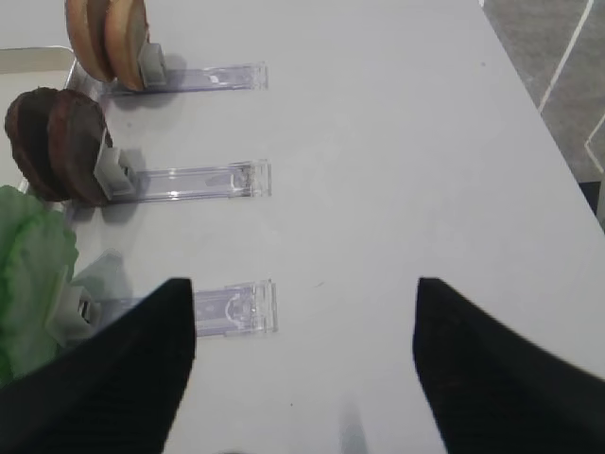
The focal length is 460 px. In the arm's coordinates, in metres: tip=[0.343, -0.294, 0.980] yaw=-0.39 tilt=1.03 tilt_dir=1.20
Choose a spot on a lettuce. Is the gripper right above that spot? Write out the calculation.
Lettuce: pixel (33, 274)
Where the gripper would land: (312, 448)
Gap right in the image ≈ -0.139 m
Gap up in the image ≈ 0.064 m
Image right, in the arm's axes = (cos(yaw), sin(yaw)) = (cos(-0.39), sin(-0.39)) = (0.925, -0.380)
Image up, in the arm's axes = (-sin(yaw), cos(yaw)) = (0.380, 0.925)
Move = gap right × image right + gap up × image up = -0.139 × (0.925, -0.380) + 0.064 × (0.380, 0.925) = (-0.104, 0.112) m
Target = tip + move = (0.343, -0.294) + (-0.104, 0.112) = (0.239, -0.182) m
Distance to move = √((-0.104)² + 0.112²) = 0.153 m
Lined up (within 0.02 m)? 0.153 ≥ 0.02, so no
